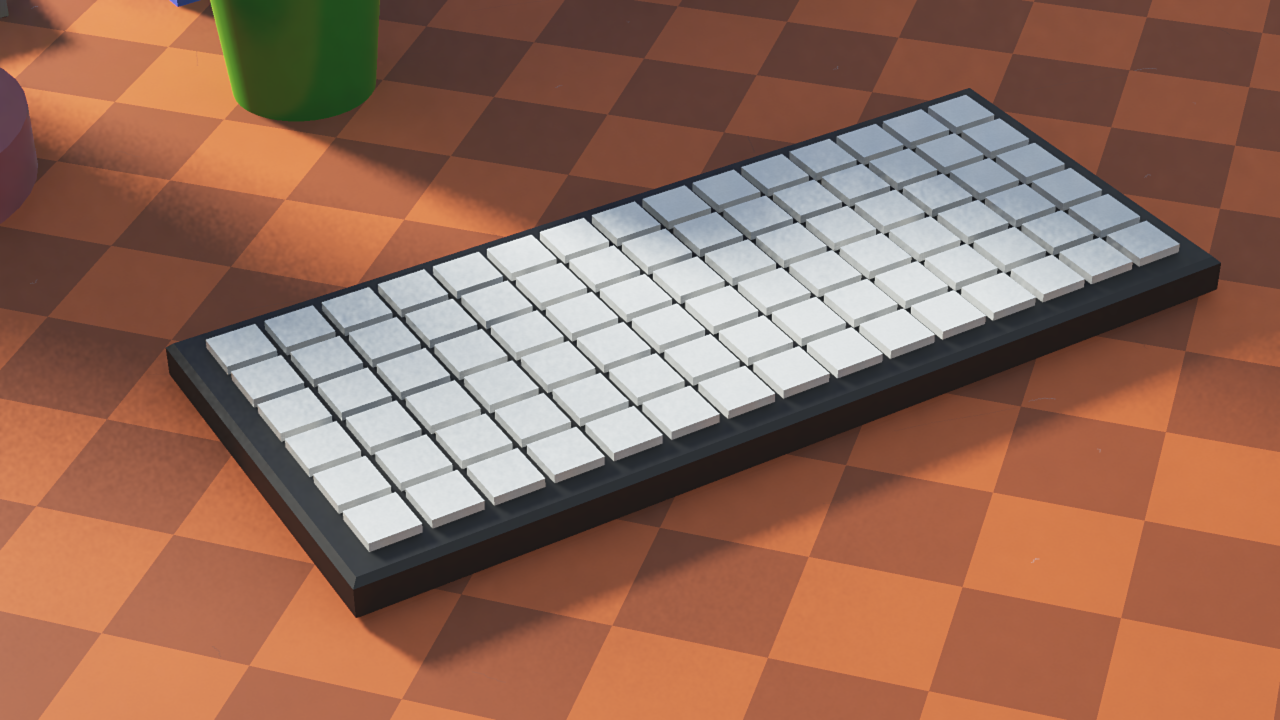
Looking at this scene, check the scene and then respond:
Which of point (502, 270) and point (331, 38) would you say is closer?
point (502, 270)

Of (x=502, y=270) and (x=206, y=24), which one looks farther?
(x=206, y=24)

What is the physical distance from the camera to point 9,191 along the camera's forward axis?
2.734 ft

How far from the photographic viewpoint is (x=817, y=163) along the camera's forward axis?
0.828 m

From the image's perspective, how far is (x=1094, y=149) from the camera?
868mm

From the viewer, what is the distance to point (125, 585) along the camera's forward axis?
2.241 ft

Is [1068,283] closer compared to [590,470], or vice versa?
[590,470]

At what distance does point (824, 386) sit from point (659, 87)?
0.684ft

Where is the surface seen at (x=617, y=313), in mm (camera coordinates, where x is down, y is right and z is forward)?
(-14, -7, 763)

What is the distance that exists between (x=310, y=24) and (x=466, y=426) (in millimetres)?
210

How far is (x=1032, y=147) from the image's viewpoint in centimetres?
83.6

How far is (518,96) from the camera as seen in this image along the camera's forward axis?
900 mm

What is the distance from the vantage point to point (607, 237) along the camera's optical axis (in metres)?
0.798

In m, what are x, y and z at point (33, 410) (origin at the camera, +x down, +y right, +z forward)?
(0.015, -0.181, 0.748)

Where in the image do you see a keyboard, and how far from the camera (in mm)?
[670,340], 746 mm

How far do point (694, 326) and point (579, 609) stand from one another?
4.51 inches

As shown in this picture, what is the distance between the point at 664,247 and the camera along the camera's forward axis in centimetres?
78.8
